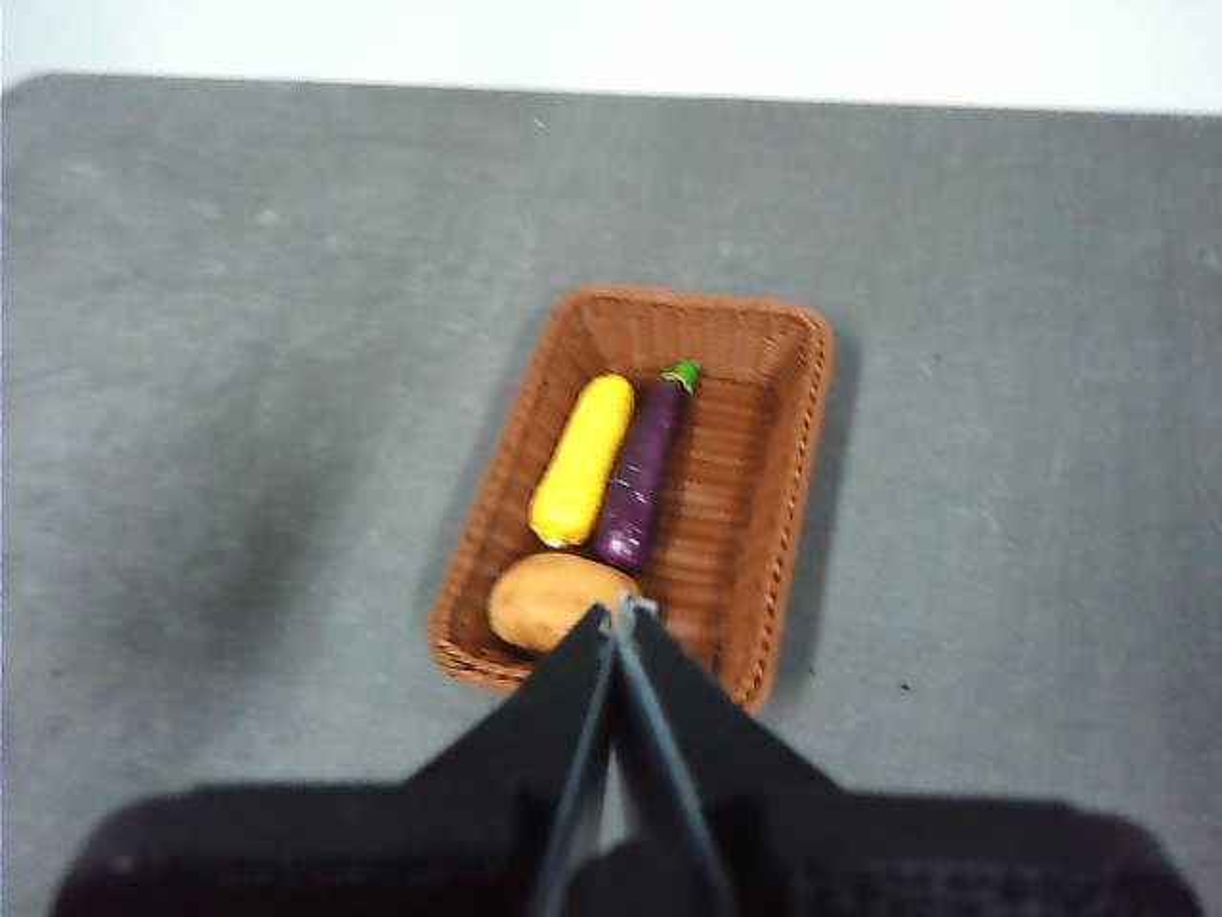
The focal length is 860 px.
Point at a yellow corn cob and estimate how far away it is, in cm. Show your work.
Pixel: (583, 461)
Opposite edges: (554, 449), (611, 471)
Size in pixels = sqrt((611 - 554)^2 + (471 - 449)^2) = 61 px
Physical size: about 3.9 cm
Depth = focal length * physical size / size in pixels = 860 * 3.9 / 61 = 55.0 cm
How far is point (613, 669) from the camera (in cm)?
10.9
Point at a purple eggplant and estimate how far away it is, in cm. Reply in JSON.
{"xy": [644, 476], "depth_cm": 52.8}
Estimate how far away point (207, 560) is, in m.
0.59
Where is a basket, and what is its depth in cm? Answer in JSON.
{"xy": [764, 461], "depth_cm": 56.8}
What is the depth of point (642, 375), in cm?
61.9
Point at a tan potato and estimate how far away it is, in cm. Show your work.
Pixel: (558, 598)
Opposite edges: (493, 631), (599, 563)
Size in pixels = sqrt((599 - 493)^2 + (631 - 563)^2) = 126 px
Physical size: about 7.1 cm
Depth = focal length * physical size / size in pixels = 860 * 7.1 / 126 = 48.5 cm
